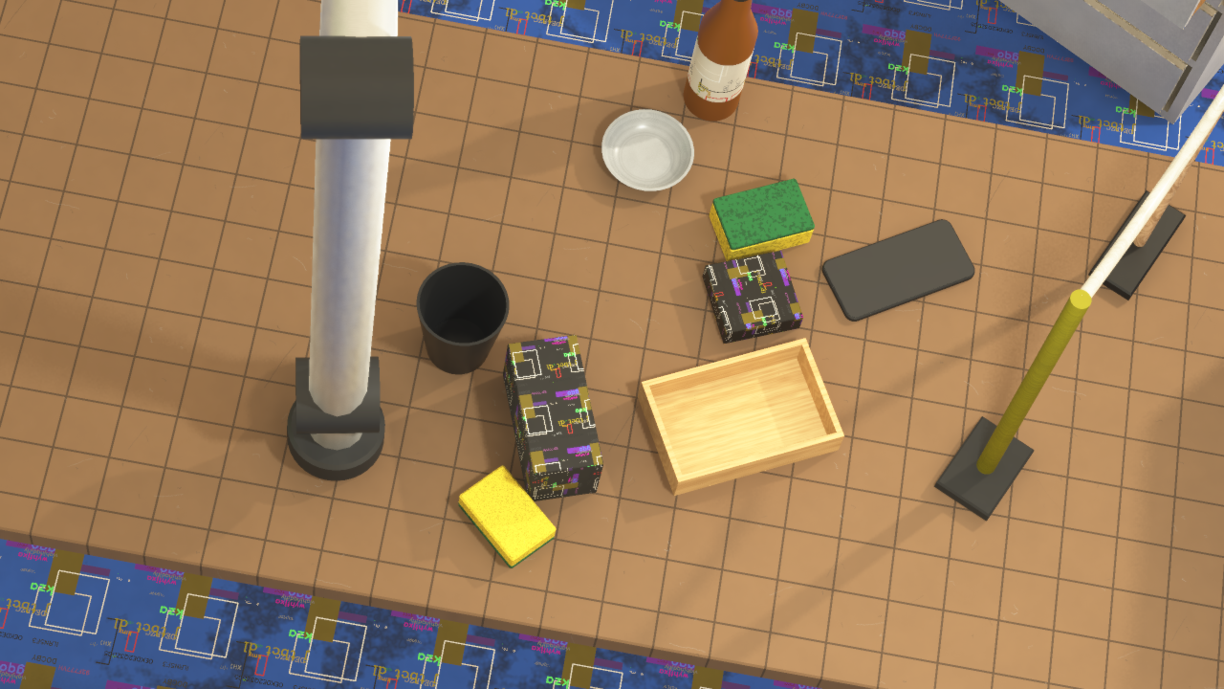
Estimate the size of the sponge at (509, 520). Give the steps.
True size ≈ 8.9 cm
Endpoints: (478, 482), (535, 551)
Size in the image = sqrt((535 - 478)^2 + (551 - 482)^2) = 89 px
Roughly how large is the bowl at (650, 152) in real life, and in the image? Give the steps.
True size ≈ 9.5 cm
Endpoints: (616, 118), (679, 181)
Size in the image = sqrt((679 - 616)^2 + (181 - 118)^2) = 89 px
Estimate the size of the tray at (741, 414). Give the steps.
True size ≈ 18.6 cm
Endpoints: (653, 440), (827, 391)
Size in the image = sqrt((827 - 653)^2 + (440 - 391)^2) = 181 px
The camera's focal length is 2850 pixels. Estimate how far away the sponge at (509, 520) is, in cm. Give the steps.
Distance from the camera = focal length * true size / size in the image = 2850 * 8.9 / 89 = 285.0 cm
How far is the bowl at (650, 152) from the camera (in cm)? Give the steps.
Distance from the camera = focal length * true size / size in the image = 2850 * 9.5 / 89 = 304.2 cm
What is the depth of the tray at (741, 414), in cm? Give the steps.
Distance from the camera = focal length * true size / size in the image = 2850 * 18.6 / 181 = 292.9 cm
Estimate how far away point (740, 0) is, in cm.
284.6
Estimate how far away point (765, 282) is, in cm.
292.9
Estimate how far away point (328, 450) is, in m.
2.792
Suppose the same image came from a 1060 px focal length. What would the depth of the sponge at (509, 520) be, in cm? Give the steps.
Distance from the camera = focal length * true size / size in the image = 1060 * 8.9 / 89 = 106.0 cm
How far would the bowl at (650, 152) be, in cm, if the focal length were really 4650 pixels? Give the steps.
Distance from the camera = focal length * true size / size in the image = 4650 * 9.5 / 89 = 496.3 cm
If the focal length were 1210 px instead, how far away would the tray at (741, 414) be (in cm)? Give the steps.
Distance from the camera = focal length * true size / size in the image = 1210 * 18.6 / 181 = 124.3 cm
